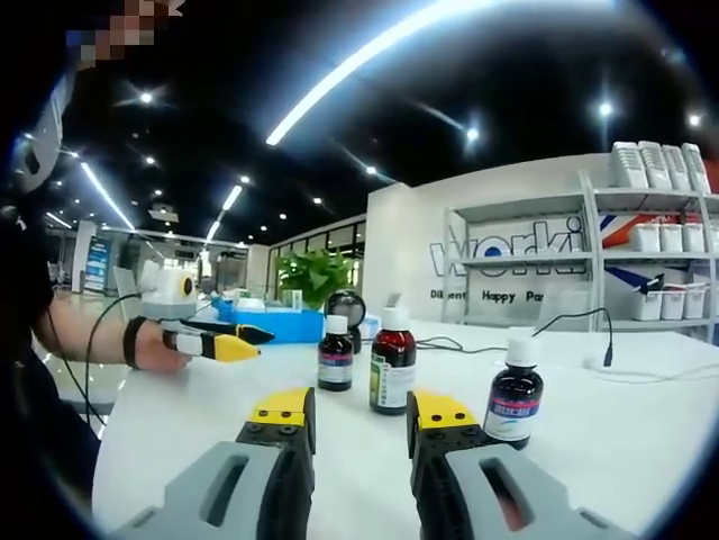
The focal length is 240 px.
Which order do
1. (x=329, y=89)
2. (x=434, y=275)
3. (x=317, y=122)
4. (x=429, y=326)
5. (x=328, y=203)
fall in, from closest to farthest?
(x=429, y=326) < (x=329, y=89) < (x=317, y=122) < (x=434, y=275) < (x=328, y=203)

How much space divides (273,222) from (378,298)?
3614mm

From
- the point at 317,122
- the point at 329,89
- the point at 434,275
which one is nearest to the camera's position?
the point at 329,89

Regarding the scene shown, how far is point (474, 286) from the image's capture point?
2.600 m

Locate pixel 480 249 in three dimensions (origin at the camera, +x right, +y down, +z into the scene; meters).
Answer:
(1.322, -0.343, 2.600)

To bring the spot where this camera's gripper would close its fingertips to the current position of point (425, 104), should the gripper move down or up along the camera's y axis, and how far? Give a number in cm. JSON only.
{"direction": "up", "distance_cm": 183.9}

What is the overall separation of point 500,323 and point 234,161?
4.243 m

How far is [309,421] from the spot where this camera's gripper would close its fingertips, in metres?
0.057

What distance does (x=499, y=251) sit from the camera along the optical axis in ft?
7.944

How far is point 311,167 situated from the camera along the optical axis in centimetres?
327.2

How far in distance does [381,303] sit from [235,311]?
120.84 inches

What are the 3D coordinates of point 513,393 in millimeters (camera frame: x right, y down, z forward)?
(110, 88, 141)

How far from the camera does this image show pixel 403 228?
3.379 metres

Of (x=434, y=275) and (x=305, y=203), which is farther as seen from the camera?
(x=305, y=203)

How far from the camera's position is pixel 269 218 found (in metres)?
5.350

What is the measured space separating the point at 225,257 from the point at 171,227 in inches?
83.13

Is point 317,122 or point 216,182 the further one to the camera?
point 216,182

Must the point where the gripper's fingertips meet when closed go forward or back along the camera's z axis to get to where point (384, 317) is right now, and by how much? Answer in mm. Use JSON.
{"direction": "forward", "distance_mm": 113}

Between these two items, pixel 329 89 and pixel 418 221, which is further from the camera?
pixel 418 221

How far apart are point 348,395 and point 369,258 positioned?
11.598ft

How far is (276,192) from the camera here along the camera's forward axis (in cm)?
407.5

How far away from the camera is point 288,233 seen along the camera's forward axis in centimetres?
609.9

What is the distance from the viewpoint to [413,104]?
6.372ft

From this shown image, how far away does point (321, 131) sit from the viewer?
247.6cm

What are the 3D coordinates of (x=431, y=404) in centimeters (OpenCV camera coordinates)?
(2.6, 5.2, 8.6)

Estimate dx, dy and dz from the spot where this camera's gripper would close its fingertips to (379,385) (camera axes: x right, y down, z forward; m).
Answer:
(-0.001, 0.054, 0.099)

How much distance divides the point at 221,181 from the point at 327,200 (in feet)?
6.917
